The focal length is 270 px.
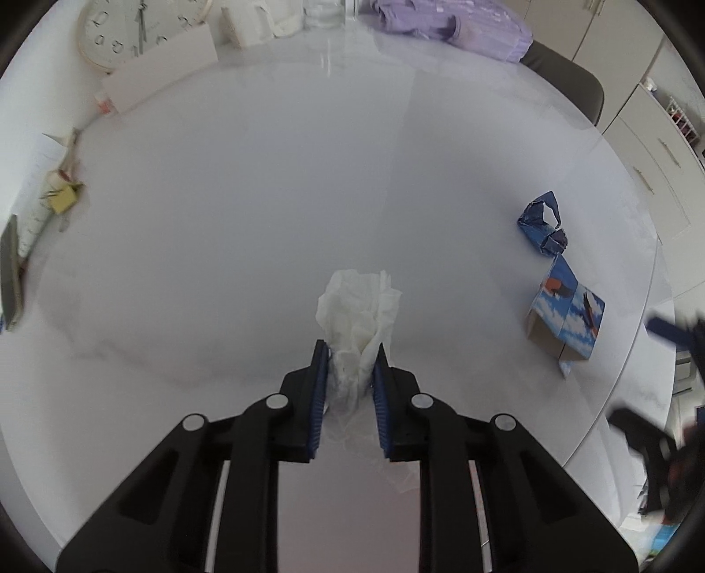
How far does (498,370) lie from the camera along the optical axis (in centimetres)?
15.6

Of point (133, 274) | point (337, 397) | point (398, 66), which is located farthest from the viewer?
point (398, 66)

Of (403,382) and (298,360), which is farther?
(298,360)

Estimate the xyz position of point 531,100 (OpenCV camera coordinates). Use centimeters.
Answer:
(29.7, -30.2, 28.2)

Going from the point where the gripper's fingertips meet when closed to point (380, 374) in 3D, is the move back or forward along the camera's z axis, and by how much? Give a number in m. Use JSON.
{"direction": "back", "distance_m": 0.033}

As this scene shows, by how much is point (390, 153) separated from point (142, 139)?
11.97 inches

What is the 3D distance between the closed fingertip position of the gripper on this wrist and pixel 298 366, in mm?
40

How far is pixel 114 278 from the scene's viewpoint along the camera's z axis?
17.0 cm

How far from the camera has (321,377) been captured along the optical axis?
96mm

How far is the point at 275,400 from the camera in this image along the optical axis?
7.8cm

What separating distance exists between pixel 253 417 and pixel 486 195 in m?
0.230

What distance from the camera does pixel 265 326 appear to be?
6.39 inches

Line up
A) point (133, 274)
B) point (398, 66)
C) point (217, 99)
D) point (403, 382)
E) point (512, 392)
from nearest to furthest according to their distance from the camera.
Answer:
point (403, 382), point (512, 392), point (133, 274), point (217, 99), point (398, 66)

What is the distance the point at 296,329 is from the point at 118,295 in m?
0.160

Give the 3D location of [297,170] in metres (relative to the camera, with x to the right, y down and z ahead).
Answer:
(-0.040, -0.095, 0.203)

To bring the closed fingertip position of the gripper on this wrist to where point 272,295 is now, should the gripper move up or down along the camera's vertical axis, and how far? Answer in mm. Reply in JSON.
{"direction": "up", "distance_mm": 30}

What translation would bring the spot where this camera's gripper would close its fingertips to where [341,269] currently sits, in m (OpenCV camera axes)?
(-0.004, -0.047, 0.045)

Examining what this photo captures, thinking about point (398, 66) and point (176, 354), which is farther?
point (398, 66)

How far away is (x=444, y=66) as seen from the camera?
0.948ft

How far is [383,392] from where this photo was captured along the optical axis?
0.284 ft

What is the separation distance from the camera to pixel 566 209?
206 millimetres

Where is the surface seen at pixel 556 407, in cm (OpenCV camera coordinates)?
(16.0, 9.1, 14.6)

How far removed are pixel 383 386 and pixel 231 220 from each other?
163 mm

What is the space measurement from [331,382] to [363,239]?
0.338 ft

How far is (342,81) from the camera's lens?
0.255 metres
